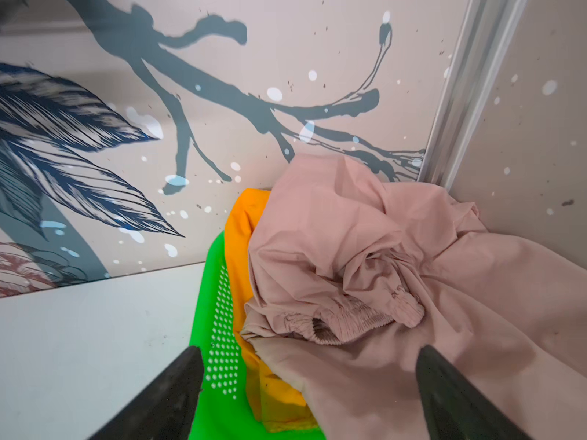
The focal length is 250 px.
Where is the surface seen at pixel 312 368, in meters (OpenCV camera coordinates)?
(0.020, 0.135, 0.242)

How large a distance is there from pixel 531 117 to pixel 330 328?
12.07 inches

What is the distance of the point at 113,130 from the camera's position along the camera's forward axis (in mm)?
321

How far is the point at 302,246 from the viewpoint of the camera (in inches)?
11.67

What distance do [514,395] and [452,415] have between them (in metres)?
0.180

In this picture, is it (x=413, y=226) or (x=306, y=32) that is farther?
(x=413, y=226)

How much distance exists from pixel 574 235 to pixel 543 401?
0.146 meters

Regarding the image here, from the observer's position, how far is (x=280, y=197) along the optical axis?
1.012 feet

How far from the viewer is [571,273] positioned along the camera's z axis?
0.210m

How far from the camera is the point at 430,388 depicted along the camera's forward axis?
81mm

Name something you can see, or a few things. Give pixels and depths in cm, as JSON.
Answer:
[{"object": "aluminium post", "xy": [454, 95], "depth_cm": 31.1}, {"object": "pink cloth", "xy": [378, 248], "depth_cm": 30.1}, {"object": "orange shorts", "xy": [240, 228], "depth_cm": 33.9}]

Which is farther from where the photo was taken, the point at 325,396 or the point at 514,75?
the point at 514,75

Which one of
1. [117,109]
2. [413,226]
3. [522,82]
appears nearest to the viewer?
[522,82]

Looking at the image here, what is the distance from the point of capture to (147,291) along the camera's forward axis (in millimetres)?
420

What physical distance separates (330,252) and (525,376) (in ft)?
0.634

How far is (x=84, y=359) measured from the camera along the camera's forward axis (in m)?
0.353

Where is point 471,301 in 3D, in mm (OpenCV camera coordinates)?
(191, 81, 253)

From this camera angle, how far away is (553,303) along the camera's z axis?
0.215 meters
